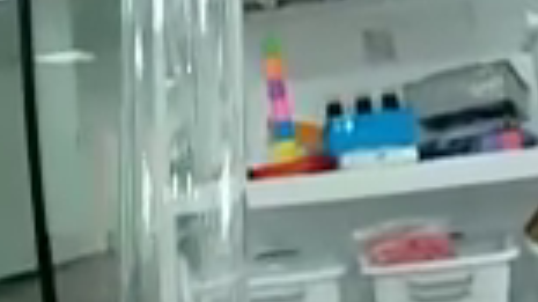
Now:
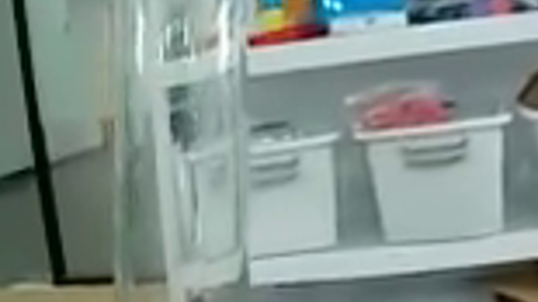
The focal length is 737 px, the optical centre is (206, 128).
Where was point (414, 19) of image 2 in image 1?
[424, 153]
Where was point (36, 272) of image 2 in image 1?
out of view
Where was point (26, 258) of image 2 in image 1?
out of view
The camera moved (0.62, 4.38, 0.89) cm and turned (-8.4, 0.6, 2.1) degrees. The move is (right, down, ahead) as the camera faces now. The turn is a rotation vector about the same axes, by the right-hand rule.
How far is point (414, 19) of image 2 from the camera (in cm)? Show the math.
Same point in image 1: (424, 153)
Lens distortion: too large to triangulate
Depth ≈ 140.5 cm
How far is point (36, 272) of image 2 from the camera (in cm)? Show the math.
Same point in image 1: out of view, so can't triangulate
Depth ≈ 364.2 cm
